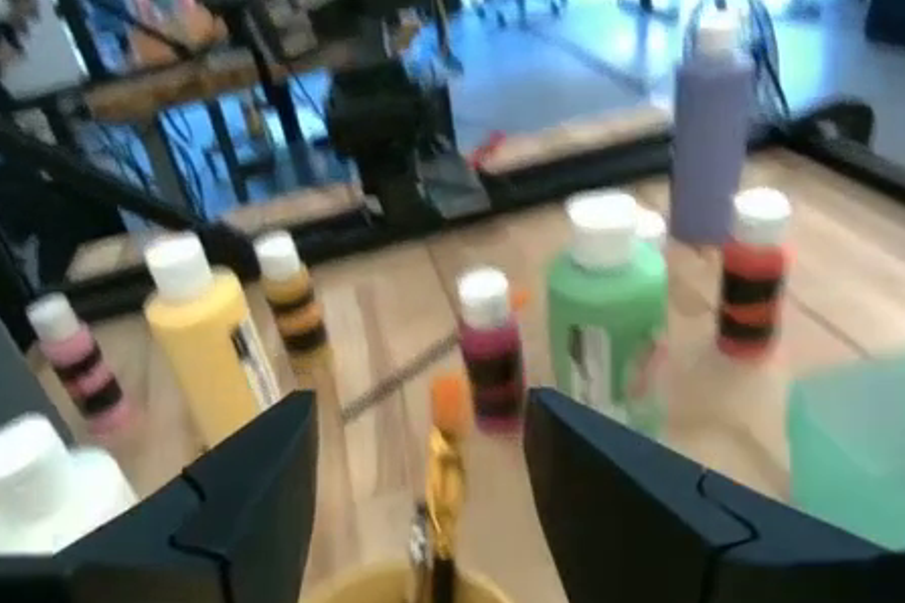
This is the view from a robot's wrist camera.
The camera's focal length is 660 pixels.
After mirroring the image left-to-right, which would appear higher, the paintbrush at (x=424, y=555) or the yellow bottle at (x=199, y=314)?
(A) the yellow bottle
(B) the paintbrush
(A)
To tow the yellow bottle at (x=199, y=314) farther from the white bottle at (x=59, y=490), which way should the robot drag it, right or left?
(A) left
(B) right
(B)
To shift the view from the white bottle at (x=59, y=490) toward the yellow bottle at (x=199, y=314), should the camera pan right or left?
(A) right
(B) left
(A)
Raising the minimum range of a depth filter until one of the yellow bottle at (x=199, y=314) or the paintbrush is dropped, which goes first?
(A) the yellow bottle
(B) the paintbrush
(B)
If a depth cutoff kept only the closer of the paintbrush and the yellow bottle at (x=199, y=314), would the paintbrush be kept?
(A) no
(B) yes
(B)
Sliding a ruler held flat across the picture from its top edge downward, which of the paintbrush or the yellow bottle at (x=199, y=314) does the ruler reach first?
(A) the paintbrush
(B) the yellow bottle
(B)
